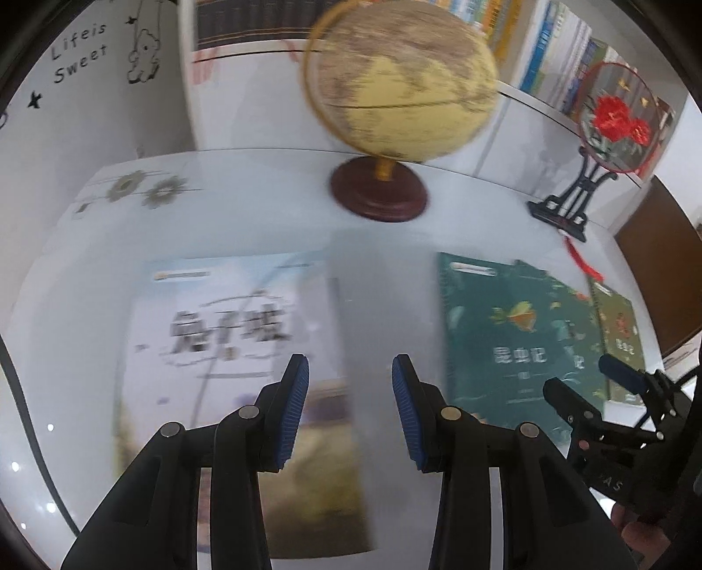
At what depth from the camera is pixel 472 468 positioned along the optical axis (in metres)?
0.052

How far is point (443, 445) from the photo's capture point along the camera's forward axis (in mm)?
66

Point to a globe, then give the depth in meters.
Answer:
(404, 83), 0.156 meters

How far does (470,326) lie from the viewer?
248mm

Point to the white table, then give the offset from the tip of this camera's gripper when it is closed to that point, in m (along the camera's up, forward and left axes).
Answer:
(386,272), offset (0.056, 0.148, -0.040)

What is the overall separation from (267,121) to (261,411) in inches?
16.70

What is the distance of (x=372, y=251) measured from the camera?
292mm

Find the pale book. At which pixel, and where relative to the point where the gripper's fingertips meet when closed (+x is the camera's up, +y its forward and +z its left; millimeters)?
(237,350), offset (-5, 39, 75)

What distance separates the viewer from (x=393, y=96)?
0.167 metres

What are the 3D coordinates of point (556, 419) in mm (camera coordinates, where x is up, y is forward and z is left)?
(-133, 196, -218)

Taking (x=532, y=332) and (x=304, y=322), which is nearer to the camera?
(x=304, y=322)

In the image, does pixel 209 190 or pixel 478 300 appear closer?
pixel 478 300

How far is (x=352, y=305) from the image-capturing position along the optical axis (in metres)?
0.252

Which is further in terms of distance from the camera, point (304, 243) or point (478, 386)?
point (304, 243)

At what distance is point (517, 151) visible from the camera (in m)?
0.364

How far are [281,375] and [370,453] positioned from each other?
95mm

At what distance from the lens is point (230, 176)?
1.126 feet

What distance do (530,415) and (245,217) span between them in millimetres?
381

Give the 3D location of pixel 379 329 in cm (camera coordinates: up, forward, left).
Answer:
(-3.4, 24.2, -2.8)

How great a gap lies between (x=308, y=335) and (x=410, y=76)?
0.683 feet
